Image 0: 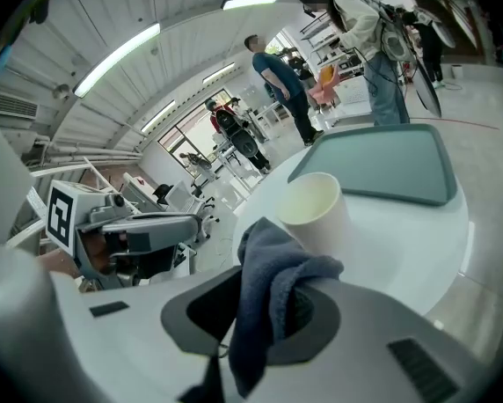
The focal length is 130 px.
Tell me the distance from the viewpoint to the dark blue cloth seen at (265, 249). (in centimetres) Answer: About 9 cm
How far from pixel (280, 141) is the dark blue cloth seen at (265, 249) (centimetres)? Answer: About 307 cm
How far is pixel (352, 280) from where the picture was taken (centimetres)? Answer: About 12 cm
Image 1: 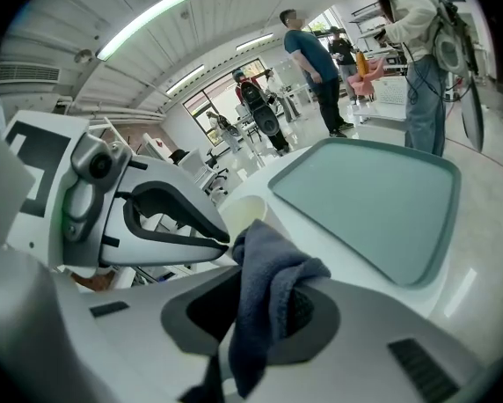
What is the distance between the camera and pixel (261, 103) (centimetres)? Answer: About 146 cm
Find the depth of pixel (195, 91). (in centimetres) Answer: About 339 cm
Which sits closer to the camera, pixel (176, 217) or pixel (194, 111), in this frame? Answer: Pixel (176, 217)
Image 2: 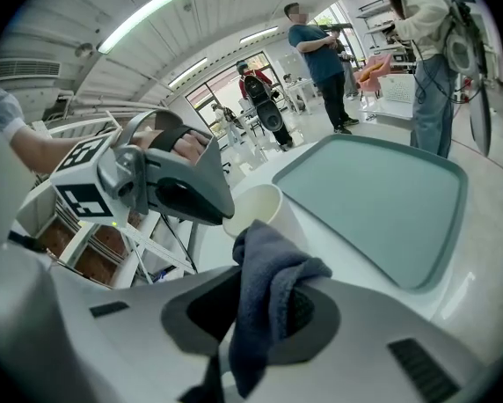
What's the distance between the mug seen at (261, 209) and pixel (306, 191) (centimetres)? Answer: About 12 cm
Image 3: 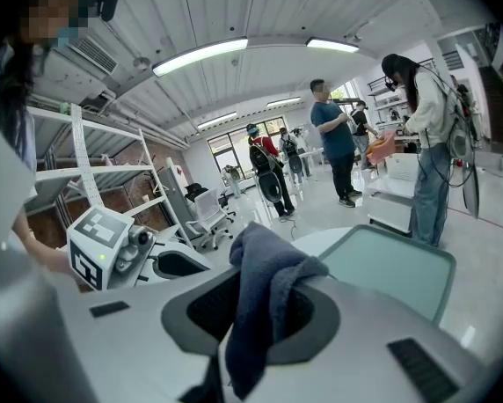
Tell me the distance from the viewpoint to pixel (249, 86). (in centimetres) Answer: About 269 cm
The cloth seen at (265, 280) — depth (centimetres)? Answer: About 7 cm
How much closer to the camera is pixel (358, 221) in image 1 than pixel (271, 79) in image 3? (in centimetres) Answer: 241 cm
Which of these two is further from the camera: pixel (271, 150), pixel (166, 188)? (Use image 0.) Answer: Pixel (271, 150)
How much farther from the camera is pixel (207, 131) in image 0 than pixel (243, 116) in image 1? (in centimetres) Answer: 187 cm
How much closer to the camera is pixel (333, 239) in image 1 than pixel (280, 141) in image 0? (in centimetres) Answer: 261 cm
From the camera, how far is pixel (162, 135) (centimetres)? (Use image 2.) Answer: About 11 cm
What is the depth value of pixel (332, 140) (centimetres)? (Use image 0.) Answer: About 36 cm
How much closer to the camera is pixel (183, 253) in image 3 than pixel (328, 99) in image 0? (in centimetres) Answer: 187 cm
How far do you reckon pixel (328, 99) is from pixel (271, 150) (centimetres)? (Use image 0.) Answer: About 162 cm
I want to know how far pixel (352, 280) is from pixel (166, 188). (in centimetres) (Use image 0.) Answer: About 231 cm
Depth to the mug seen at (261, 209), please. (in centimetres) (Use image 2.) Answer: About 18 cm
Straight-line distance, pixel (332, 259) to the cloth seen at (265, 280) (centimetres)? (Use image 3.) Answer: About 37 cm
